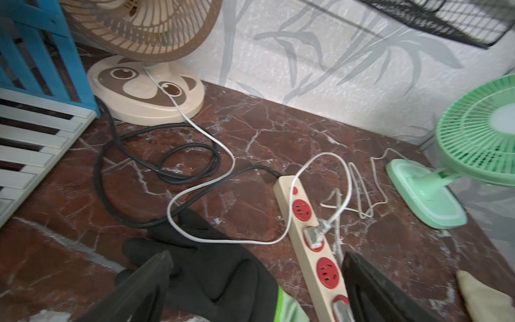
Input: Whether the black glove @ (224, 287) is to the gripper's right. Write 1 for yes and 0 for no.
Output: 0
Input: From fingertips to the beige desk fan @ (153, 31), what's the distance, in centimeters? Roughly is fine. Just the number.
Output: 33
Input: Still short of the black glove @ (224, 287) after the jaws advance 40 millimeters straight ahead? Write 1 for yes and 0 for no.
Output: 1
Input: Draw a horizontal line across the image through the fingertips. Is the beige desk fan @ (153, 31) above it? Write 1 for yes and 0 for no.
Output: 1
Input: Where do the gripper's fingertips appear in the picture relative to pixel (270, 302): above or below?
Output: above
